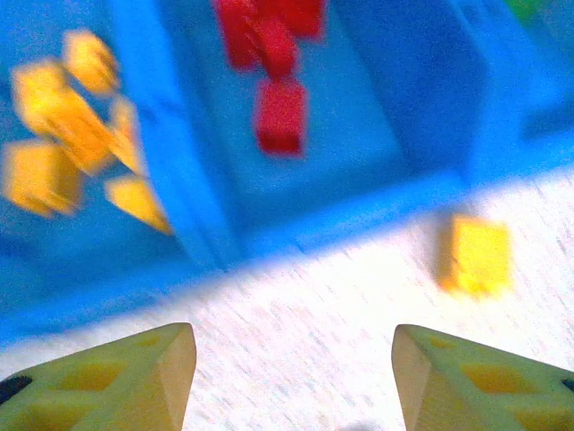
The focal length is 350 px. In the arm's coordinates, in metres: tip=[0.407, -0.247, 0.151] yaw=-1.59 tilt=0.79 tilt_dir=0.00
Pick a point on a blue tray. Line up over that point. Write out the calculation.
Blue tray: at (193, 198)
Going straight down, the gripper lands at: (297, 336)
Gap right in the picture ~ -0.044 m
Gap up in the picture ~ 0.057 m
Picture right, in the arm's axes = (cos(yaw), sin(yaw)) = (cos(-1.59), sin(-1.59)) = (-0.019, -1.000)
Picture up, in the arm's axes = (-sin(yaw), cos(yaw)) = (1.000, -0.019)
Move = gap right * picture right + gap up * picture up = -0.044 * (-0.019, -1.000) + 0.057 * (1.000, -0.019) = (0.058, 0.043) m
Goal = tip + move = (0.407, -0.247) + (0.058, 0.043) = (0.465, -0.204) m
Length of the move = sqrt(0.058**2 + 0.043**2) = 0.072 m
Lined up already (within 0.02 m)? 0.072 >= 0.02, so no
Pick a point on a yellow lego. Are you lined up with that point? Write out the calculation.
Yellow lego: at (477, 256)
Going straight down, the gripper lands at: (297, 336)
Gap right in the picture ~ 0.106 m
Gap up in the picture ~ 0.046 m
Picture right, in the arm's axes = (cos(yaw), sin(yaw)) = (cos(-1.59), sin(-1.59)) = (-0.019, -1.000)
Picture up, in the arm's axes = (-sin(yaw), cos(yaw)) = (1.000, -0.019)
Move = gap right * picture right + gap up * picture up = 0.106 * (-0.019, -1.000) + 0.046 * (1.000, -0.019) = (0.044, -0.107) m
Goal = tip + move = (0.407, -0.247) + (0.044, -0.107) = (0.451, -0.354) m
Length of the move = sqrt(0.044**2 + (-0.107)**2) = 0.116 m
Lined up (within 0.02 m)? 0.116 >= 0.02, so no
